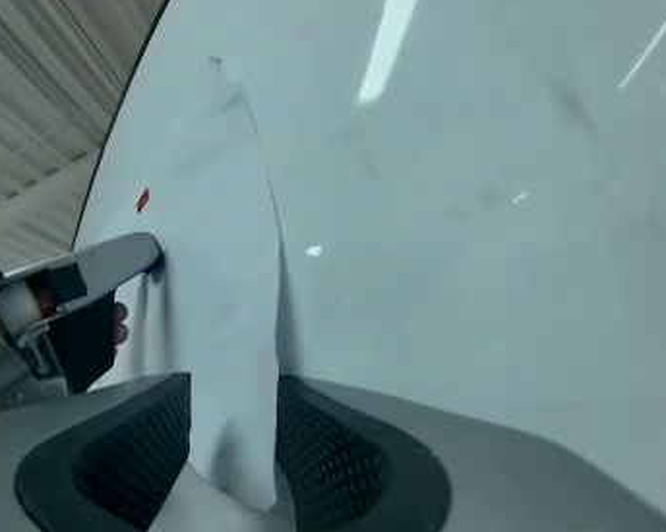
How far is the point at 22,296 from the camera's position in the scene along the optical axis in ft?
0.31

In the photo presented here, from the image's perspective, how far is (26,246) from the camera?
1512 millimetres

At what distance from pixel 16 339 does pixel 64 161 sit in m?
1.88

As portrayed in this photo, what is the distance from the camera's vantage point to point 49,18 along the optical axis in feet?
1.78

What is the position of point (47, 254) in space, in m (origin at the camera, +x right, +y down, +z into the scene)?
(-2.438, -0.047, 1.737)

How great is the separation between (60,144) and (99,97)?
0.41 metres

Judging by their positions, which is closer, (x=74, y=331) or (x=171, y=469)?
(x=171, y=469)

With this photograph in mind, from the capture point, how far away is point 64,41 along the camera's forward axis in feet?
2.17

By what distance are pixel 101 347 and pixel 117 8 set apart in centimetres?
141.5

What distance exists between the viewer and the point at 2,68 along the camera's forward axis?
549 mm

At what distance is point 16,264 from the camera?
1.61 metres

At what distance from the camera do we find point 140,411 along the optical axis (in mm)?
71

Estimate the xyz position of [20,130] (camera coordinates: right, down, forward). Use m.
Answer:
(-1.570, -0.712, 0.835)

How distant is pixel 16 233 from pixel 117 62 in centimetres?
166.4

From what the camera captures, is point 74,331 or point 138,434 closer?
point 138,434

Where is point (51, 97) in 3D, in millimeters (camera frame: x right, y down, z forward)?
(-1292, -827, 821)

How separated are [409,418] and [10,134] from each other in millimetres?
1950

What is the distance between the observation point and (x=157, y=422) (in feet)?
0.27

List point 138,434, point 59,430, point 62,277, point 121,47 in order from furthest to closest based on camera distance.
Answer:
point 121,47
point 62,277
point 138,434
point 59,430

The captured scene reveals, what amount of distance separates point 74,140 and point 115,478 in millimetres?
1856

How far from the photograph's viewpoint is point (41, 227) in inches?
57.18

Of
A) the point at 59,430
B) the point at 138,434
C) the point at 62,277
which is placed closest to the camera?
the point at 59,430

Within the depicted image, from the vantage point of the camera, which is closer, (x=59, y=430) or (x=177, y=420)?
(x=59, y=430)
